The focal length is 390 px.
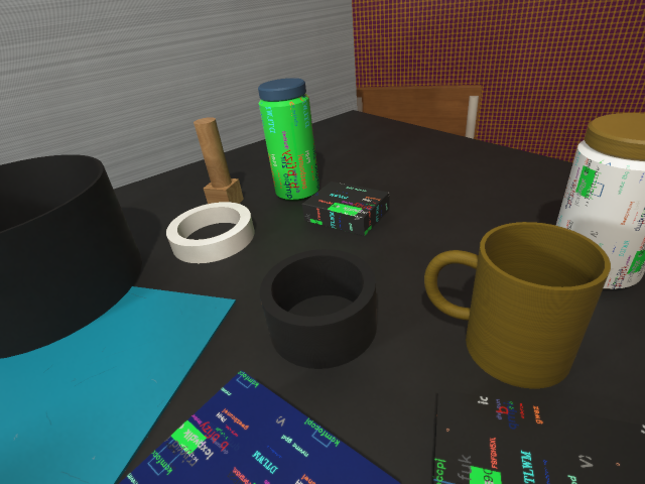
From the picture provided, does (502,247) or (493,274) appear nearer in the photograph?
(493,274)

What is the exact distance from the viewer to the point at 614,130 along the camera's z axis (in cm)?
29.0

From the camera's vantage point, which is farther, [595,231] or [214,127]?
[214,127]

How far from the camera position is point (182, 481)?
0.686ft

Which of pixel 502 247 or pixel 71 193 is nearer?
pixel 502 247

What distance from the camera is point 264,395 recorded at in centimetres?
24.8

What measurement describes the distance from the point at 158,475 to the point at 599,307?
35.2 cm

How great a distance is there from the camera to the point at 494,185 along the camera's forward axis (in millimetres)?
522

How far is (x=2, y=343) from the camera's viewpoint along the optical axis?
0.336m

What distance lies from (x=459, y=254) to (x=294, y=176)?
29.1cm

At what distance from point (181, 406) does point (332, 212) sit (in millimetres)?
261

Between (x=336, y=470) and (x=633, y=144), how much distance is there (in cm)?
29.4

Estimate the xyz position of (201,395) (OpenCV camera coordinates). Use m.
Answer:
(-0.093, 0.117, 0.294)

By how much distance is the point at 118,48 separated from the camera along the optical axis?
22.56 inches

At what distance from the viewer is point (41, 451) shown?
267 mm

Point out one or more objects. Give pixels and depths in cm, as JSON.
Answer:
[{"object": "jar", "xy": [289, 137], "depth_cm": 48.6}, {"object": "box", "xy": [347, 208], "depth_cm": 45.8}, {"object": "cylinder", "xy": [213, 151], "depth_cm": 49.8}]

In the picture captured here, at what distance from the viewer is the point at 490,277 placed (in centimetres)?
24.8

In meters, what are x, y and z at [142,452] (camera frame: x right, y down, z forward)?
(-0.122, 0.143, 0.262)
